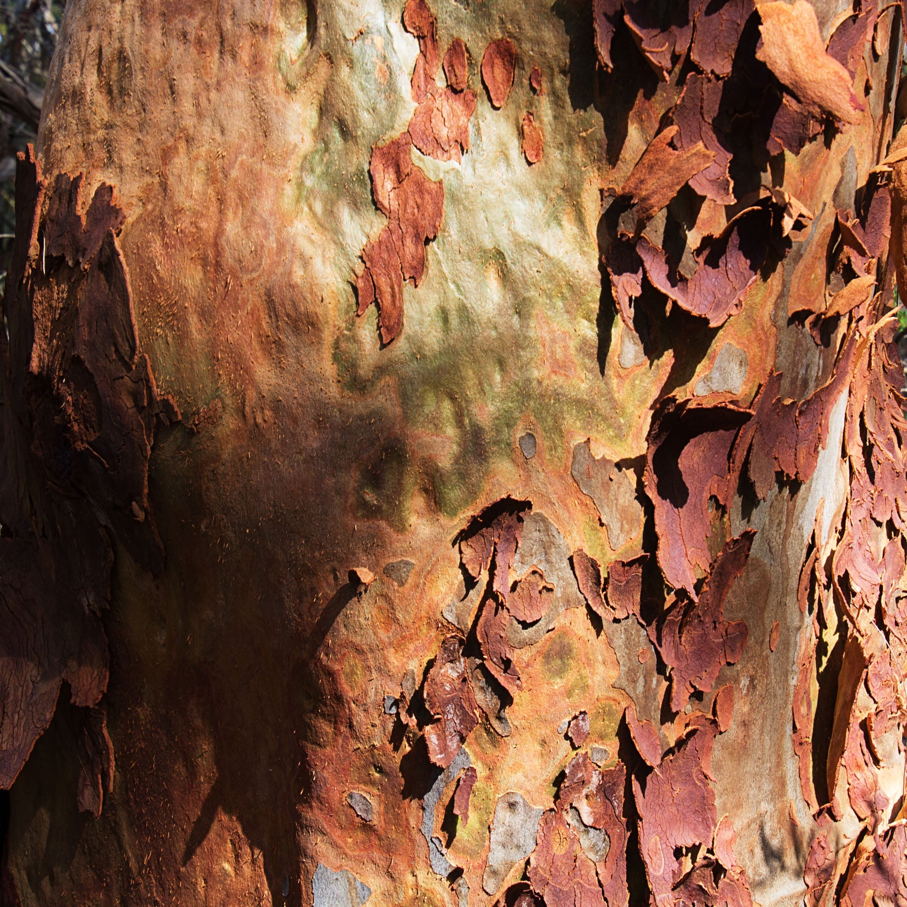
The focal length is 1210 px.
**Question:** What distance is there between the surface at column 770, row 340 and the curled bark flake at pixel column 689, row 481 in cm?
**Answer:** about 10.5 centimeters

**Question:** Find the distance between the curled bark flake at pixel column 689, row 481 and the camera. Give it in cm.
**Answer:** about 76.4 centimeters

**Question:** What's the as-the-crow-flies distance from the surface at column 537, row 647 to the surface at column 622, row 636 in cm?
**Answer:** about 5.8 centimeters

